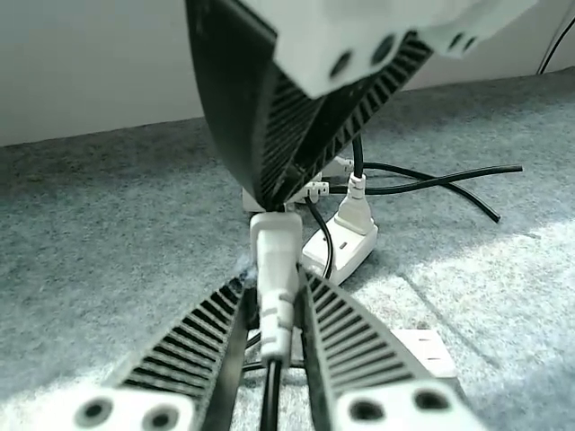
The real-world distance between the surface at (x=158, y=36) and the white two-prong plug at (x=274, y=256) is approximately 31.9 cm.
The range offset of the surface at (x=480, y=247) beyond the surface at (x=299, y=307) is 19.1 cm.
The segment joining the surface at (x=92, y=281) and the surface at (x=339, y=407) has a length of 23.5 cm.
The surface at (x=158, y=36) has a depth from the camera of 36.6 cm.
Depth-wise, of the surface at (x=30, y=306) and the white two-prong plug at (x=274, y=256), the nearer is the white two-prong plug at (x=274, y=256).
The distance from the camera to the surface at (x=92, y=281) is 26.5 cm.
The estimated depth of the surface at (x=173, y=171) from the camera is 38.6 cm.
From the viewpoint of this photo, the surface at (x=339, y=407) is 7.3 cm away.
